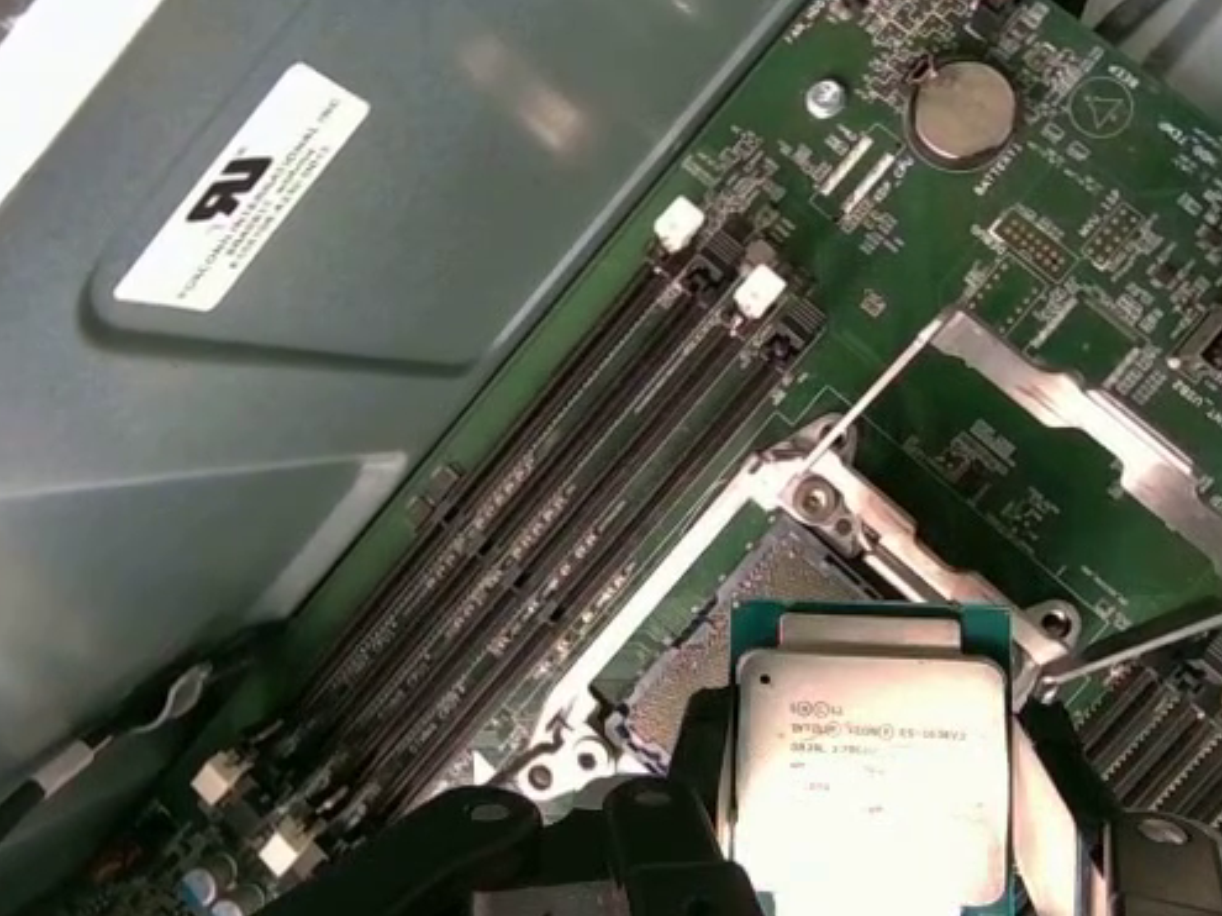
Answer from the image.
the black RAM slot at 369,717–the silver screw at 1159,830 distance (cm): 15.9
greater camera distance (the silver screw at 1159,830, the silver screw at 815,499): silver screw at 815,499
